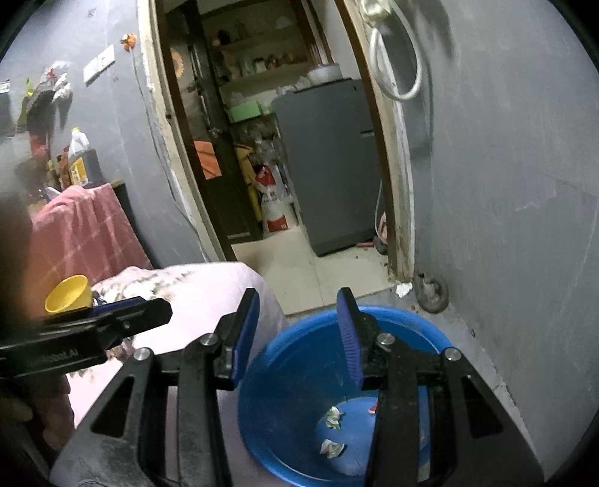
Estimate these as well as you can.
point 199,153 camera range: 1364 mm.
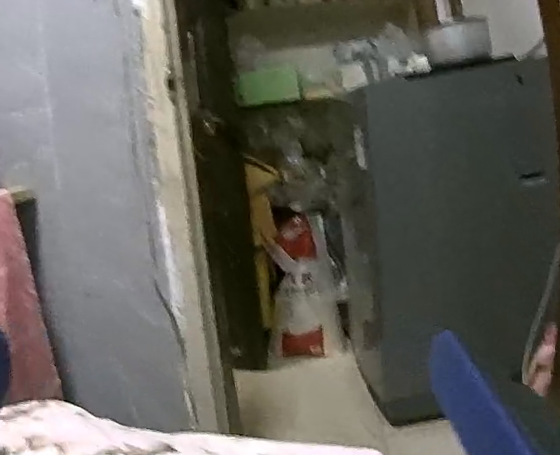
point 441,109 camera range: 1078 mm.
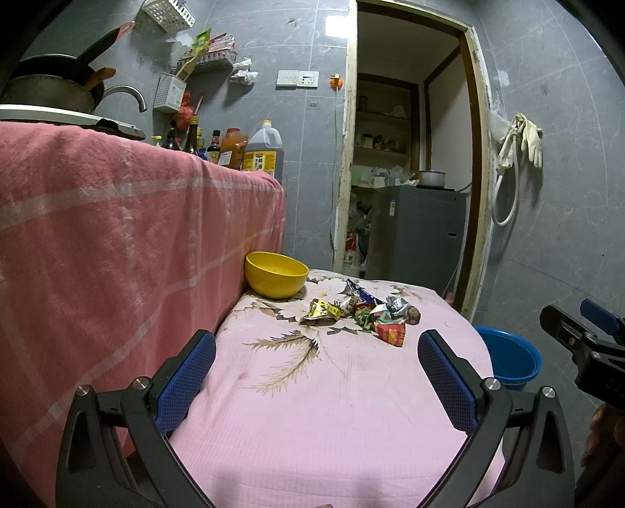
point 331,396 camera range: 243 mm.
